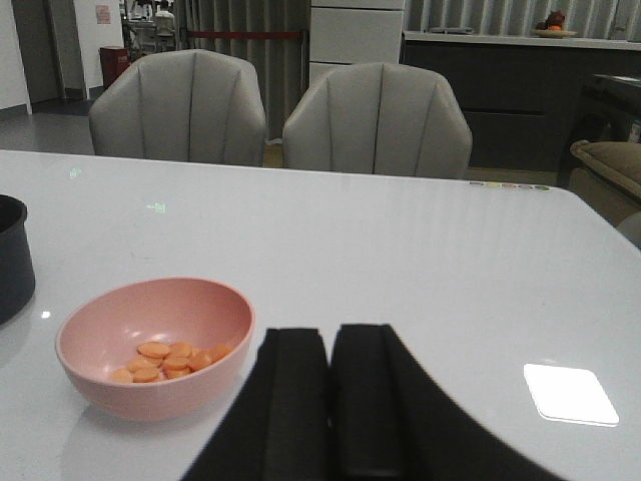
Q1. Distance from camera to the spot at (x=404, y=429): does it exceed 12 centimetres? Reply YES or NO.
A1. NO

Q2. From the camera, how far is the spot at (x=236, y=266)? Round it. Reply in plain English.
A2. It's about 56 centimetres away.

Q3. Judging by depth only, is the spot at (x=172, y=204) nearer to the viewer than the spot at (x=103, y=414)? Reply YES or NO.
A3. NO

Q4. Given 200 centimetres, is the spot at (x=400, y=145) nearer the camera than that? Reply YES or NO.
A4. YES

Q5. Please tell me whether the spot at (x=290, y=160) or the spot at (x=556, y=419) is farther from the camera. Reply in plain English.
A5. The spot at (x=290, y=160) is deeper.

Q6. I need the actual distance from the spot at (x=290, y=160) to the spot at (x=404, y=429), not the on-screen one. Round it. Reply in plain English.
A6. I get 118 centimetres.

